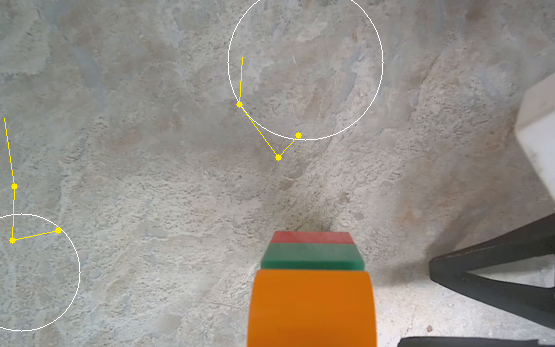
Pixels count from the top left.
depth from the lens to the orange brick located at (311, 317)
7.5 centimeters
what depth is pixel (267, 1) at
18.0 centimeters
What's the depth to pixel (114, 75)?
19.2 centimeters
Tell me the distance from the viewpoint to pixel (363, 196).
18.1 centimeters
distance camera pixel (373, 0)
17.3 centimeters
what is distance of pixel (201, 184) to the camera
19.1 centimeters
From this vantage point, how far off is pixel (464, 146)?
17.3 centimeters
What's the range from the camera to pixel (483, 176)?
17.3 centimeters
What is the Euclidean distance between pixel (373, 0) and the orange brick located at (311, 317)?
15.5 centimeters
